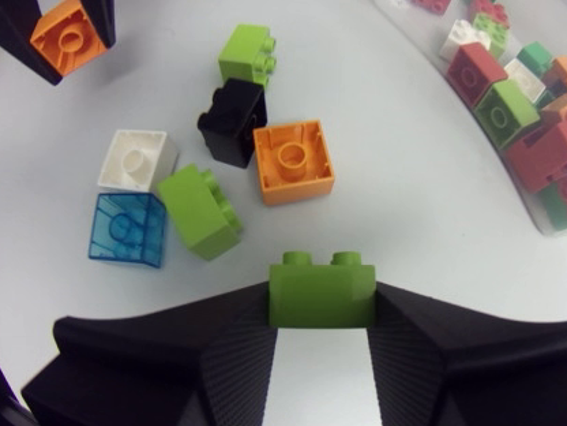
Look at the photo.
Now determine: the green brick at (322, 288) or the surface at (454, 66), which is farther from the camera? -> the surface at (454, 66)
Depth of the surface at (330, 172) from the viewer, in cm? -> 13.1 cm
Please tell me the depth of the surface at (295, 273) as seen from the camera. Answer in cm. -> 8.6 cm
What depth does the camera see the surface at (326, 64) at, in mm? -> 179 mm
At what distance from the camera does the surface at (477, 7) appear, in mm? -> 113 mm
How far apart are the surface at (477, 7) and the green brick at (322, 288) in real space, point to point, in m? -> 0.160 m
